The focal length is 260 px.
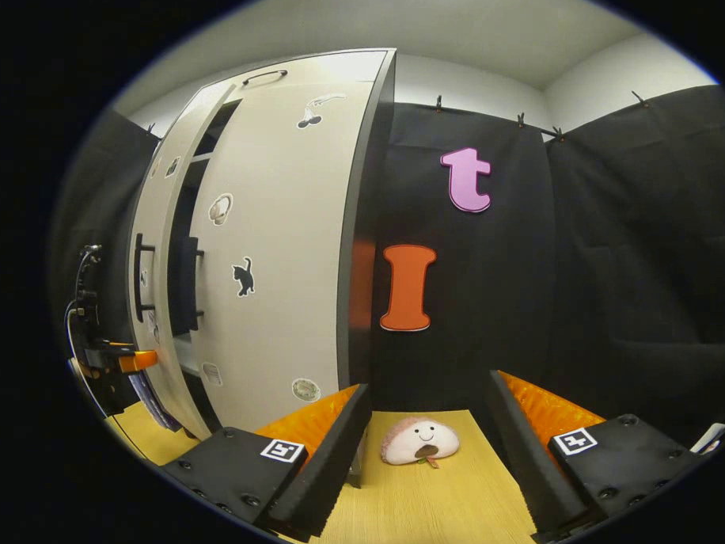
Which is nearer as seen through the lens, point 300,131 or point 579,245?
point 300,131

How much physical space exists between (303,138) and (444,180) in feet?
1.934

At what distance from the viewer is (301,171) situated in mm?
339

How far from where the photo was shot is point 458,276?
29.92 inches

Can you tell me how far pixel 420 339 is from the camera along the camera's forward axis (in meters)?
0.764

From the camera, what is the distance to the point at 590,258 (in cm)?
58.9

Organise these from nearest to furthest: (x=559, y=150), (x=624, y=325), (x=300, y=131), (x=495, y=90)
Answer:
(x=300, y=131), (x=624, y=325), (x=559, y=150), (x=495, y=90)

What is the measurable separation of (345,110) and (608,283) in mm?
904

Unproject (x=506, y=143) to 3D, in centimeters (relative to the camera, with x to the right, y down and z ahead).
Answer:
(54.8, -60.6, 77.6)

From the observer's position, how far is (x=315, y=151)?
0.338 m

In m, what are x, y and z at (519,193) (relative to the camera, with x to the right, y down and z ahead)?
(0.564, -0.339, 0.757)

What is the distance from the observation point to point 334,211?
337 millimetres

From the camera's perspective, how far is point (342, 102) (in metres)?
0.337

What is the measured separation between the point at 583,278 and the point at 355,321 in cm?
78.7

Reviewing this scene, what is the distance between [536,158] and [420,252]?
69.5 centimetres

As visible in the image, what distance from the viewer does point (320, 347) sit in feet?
1.107

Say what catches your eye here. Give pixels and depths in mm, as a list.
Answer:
- plush toy [419, 441]: 483 mm

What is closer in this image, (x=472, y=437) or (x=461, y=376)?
(x=472, y=437)
